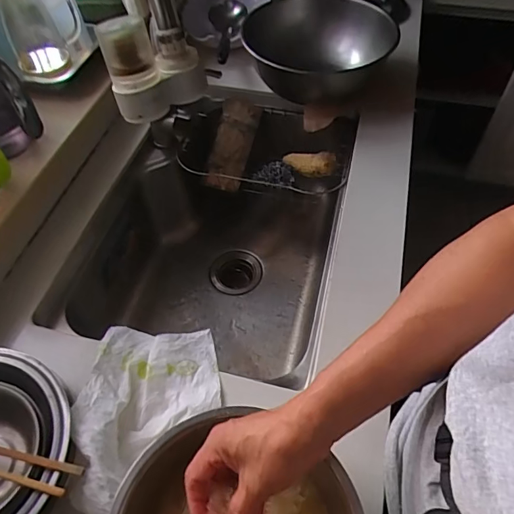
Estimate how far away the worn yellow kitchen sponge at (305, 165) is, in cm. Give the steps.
Edge pixels: (283, 162), (336, 159)
Real span ≈ 10.6 cm
Span in pixels = √((336 − 283)² + (162 − 159)²) = 53 px
Focal length ≈ 440 px
Depth = focal length × real span ÷ span in pixels = 440 × 10.6 ÷ 53 = 88.0 cm
